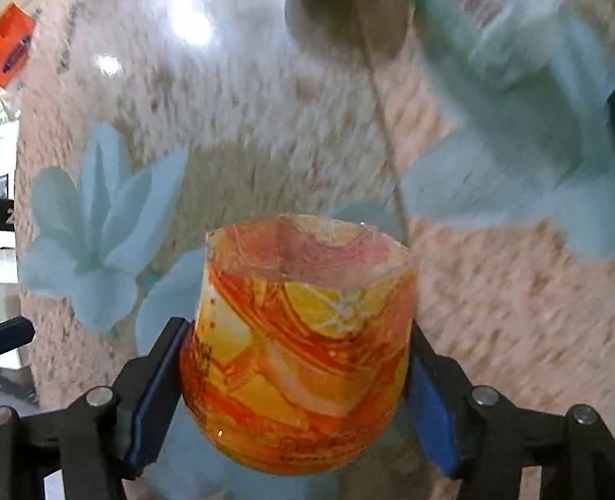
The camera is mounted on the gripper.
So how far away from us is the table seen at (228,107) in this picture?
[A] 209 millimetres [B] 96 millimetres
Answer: [A]
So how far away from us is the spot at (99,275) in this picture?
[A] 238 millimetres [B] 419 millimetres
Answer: [A]
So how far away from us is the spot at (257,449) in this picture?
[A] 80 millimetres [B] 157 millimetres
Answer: [A]
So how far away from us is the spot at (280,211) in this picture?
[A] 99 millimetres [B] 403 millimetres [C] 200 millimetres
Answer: [C]
